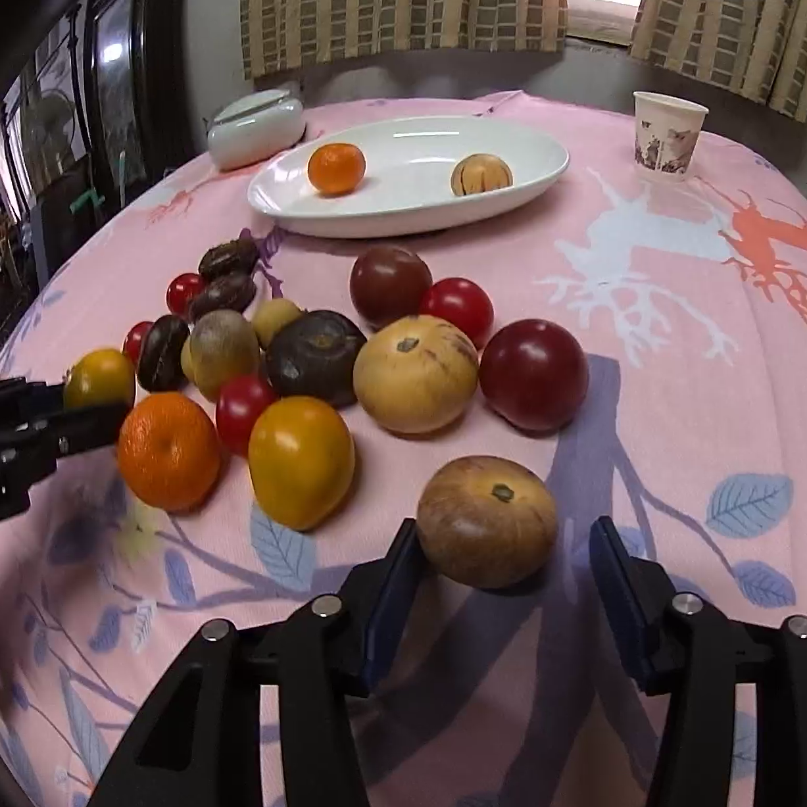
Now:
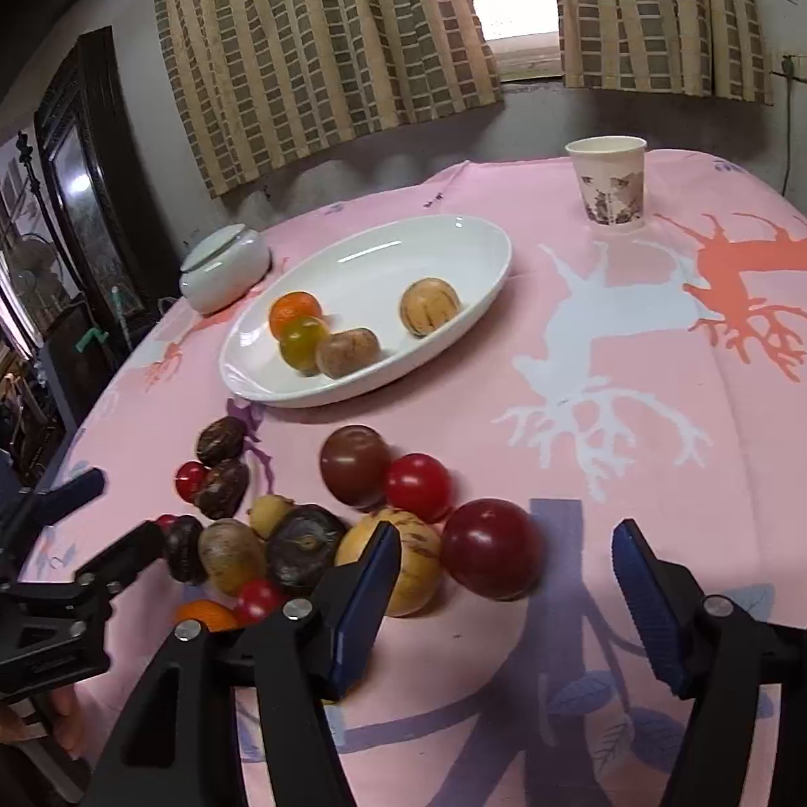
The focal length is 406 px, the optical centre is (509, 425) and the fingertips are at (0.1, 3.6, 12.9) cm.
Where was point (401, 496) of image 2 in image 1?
[440, 313]
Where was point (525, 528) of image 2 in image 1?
[578, 355]
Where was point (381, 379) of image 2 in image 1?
[426, 222]
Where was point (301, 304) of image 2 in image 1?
[347, 153]
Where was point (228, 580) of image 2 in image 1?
[214, 372]
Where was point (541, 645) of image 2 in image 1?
[569, 489]
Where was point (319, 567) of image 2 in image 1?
[334, 364]
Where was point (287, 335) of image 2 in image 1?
[325, 178]
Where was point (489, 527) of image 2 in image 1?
[544, 342]
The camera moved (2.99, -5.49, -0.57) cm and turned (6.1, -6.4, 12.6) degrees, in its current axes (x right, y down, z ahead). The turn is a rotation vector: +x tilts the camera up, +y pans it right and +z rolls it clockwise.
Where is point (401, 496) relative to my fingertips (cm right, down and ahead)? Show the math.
In image 1: (440, 313)
Lens distortion: small
Without the rotation = (440, 313) rotated by (-6.1, 6.4, -12.6) degrees = (469, 371)
Shift in y = 371 - 496 = -125 px
Pixels from centre = 371 - 425 = -54 px
Depth = (focal length × move down - pixels from centre × move ahead) / shift = (406 × (-5.49) - (-54) × (-0.57)) / (-125) = (-2228.94 - 30.78) / (-125) = -2259.72 / (-125) = 18.1 cm
Right of the camera ≈ -5.0 cm
Down from the camera ≈ 3.3 cm
From the fingertips = (right, down, depth) - fingertips = (-5.0, 3.3, 18.1) - (0.1, 3.6, 12.9) = (-5.1, -0.3, 5.2) cm
Would the fingertips close on that exact spot? no
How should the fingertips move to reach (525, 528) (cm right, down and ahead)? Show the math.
In image 1: (578, 355)
Lens distortion: small
Without the rotation = (578, 355) rotated by (-6.1, 6.4, -12.6) degrees = (612, 379)
Shift in y = 379 - 528 = -149 px
Pixels from centre = 379 - 425 = -46 px
Depth = (focal length × move down - pixels from centre × move ahead) / shift = (406 × (-5.49) - (-46) × (-0.57)) / (-149) = (-2228.94 - 26.22) / (-149) = -2255.16 / (-149) = 15.1 cm
Right of the camera = (x - centre x) × depth / focal length = (525 - 509) × 15.1 / 406 = 0.6 cm
Down from the camera = (y - centre y) × depth / focal length = (528 - 425) × 15.1 / 406 = 3.8 cm
From the fingertips = (right, down, depth) - fingertips = (0.6, 3.8, 15.1) - (0.1, 3.6, 12.9) = (0.5, 0.2, 2.2) cm
Would the fingertips close on that exact spot? no
